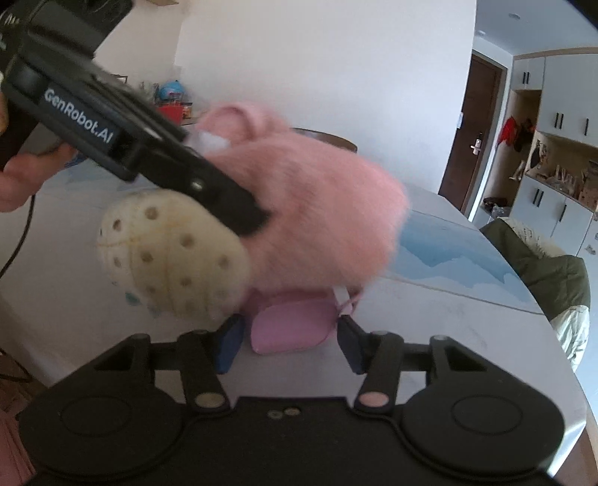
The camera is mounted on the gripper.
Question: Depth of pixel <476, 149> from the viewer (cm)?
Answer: Approx. 214.9 centimetres.

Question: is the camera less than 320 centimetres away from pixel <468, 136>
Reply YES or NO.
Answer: YES.

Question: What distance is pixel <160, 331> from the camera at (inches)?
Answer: Approx. 6.1 inches.

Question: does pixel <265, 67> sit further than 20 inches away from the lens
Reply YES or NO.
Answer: YES.

